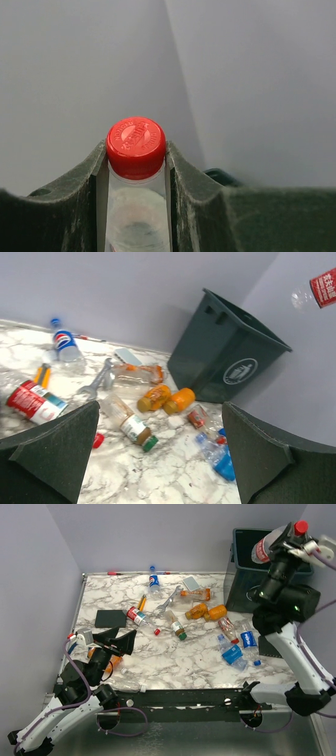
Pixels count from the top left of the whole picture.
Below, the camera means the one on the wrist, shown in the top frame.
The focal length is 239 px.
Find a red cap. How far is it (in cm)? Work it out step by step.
Position in the image: (136, 145)
Opposite edges: (136, 116), (136, 180)
Span in pixels = 180 - 116 = 64 px
Actual span ≈ 3.4 cm
Distance from the camera = focal length * actual span / span in pixels = 239 * 3.4 / 64 = 12.7 cm
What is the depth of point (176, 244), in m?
0.092
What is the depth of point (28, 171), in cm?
57.6
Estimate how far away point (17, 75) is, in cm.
54.0
